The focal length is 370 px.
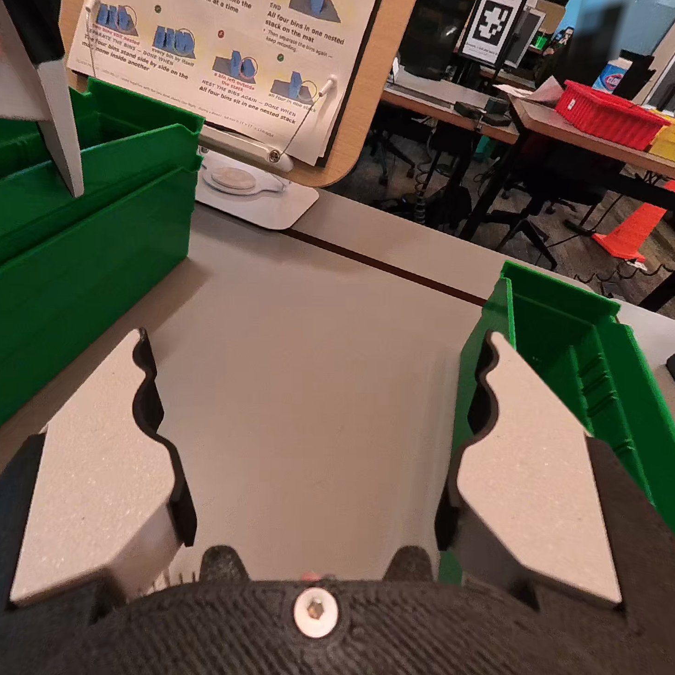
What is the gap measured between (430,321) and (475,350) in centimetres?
9.2

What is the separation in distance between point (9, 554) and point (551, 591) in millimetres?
85

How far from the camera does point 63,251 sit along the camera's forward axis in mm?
212

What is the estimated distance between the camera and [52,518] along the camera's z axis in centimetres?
6.0

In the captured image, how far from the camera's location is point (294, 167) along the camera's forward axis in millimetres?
398

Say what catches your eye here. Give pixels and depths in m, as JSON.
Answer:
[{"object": "instruction board", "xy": [238, 21], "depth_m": 0.371}, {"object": "single green bin", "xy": [590, 366], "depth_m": 0.327}]

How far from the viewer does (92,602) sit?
1.97 inches

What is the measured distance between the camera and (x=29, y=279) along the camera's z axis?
0.195m

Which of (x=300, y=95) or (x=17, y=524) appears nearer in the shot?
(x=17, y=524)

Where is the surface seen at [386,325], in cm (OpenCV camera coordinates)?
(5.0, -1.1, 40.2)

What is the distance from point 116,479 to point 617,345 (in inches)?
14.28

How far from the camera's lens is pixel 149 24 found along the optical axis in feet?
1.236

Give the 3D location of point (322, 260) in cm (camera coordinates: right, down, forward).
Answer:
(-2.1, -9.2, 46.1)

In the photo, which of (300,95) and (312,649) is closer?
(312,649)

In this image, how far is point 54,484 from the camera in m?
0.066

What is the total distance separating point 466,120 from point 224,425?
4.988ft

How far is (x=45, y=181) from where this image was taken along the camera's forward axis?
192 mm
